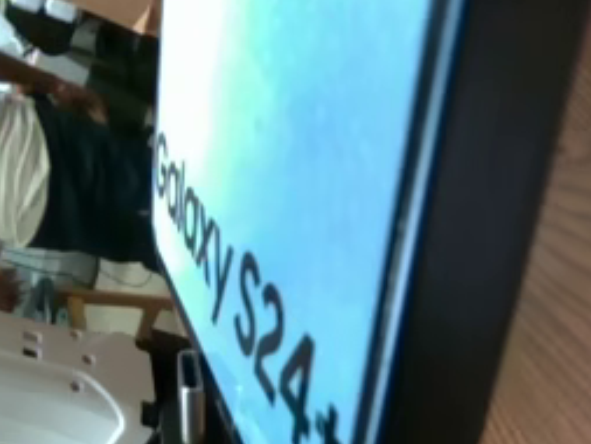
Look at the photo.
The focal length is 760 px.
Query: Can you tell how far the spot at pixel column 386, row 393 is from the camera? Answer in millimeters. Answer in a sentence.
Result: Seen from the camera, the spot at pixel column 386, row 393 lies at a depth of 56 mm.
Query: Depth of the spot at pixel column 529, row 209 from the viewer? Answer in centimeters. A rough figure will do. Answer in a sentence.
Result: From the lens, the spot at pixel column 529, row 209 is about 5 cm away.
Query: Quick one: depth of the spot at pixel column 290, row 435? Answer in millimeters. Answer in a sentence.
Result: The estimated depth of the spot at pixel column 290, row 435 from the camera is 72 mm.
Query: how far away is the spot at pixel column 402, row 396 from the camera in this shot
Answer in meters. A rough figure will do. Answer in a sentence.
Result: The camera is separated from the spot at pixel column 402, row 396 by 0.06 m.
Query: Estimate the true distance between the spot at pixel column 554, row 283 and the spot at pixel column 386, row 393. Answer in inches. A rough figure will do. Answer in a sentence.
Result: Taking depth into account, the spot at pixel column 554, row 283 and the spot at pixel column 386, row 393 are 14 in apart.
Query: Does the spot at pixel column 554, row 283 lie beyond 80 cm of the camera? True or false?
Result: False.
